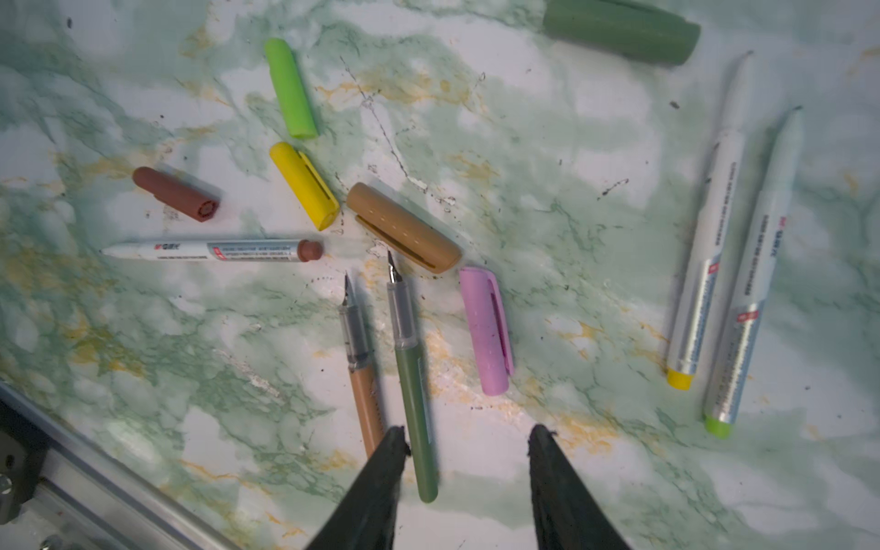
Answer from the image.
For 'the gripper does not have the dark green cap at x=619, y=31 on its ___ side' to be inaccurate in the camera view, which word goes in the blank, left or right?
right

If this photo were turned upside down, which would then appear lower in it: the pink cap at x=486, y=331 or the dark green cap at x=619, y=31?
the dark green cap

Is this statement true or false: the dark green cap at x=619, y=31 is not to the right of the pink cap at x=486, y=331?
false

